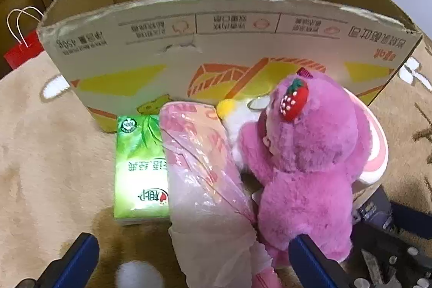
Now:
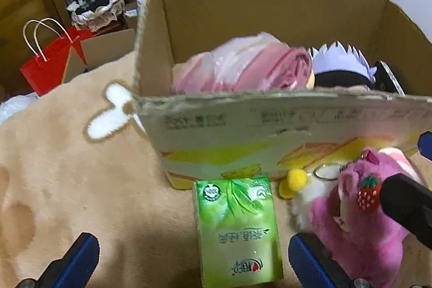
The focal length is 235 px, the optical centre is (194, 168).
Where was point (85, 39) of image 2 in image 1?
hidden
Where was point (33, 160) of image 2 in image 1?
out of view
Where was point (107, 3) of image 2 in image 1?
out of view
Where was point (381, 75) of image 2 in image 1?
hidden
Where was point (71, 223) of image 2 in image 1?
[20, 170]
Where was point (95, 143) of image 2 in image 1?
[48, 102]
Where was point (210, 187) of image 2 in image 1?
[127, 120]
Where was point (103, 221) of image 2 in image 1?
[43, 164]
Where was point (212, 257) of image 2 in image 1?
[121, 184]
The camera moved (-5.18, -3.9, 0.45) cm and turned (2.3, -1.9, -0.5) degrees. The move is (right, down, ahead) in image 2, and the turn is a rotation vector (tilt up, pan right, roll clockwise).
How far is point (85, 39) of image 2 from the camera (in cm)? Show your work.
Same point in image 1: hidden, so can't triangulate
Depth by eye ≈ 55.6 cm
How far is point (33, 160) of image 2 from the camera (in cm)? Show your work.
Same point in image 1: out of view, so can't triangulate
Depth by eye ≈ 19.6 cm
